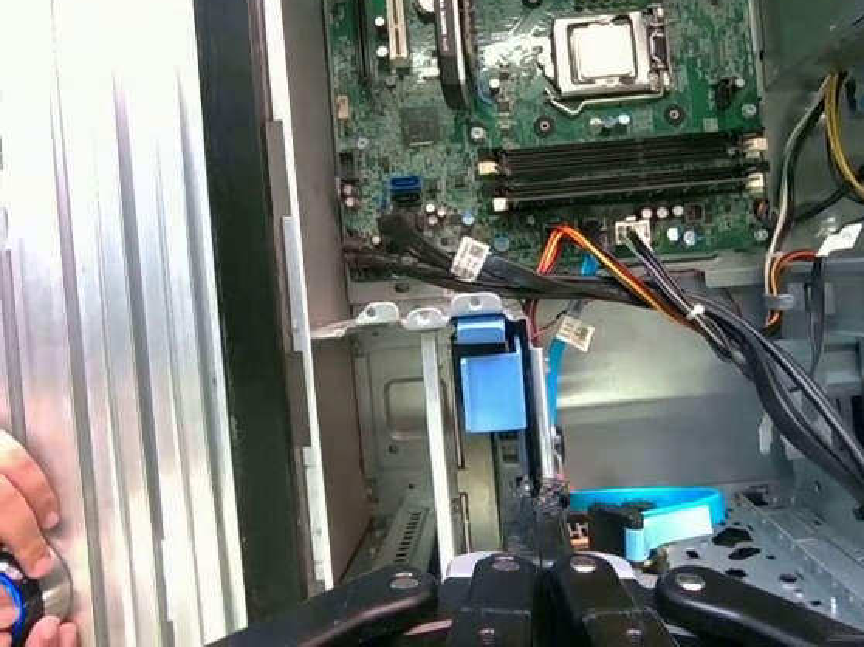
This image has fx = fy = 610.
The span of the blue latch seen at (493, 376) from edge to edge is 2.2 centimeters.
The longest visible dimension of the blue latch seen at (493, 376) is 4.0 centimeters.
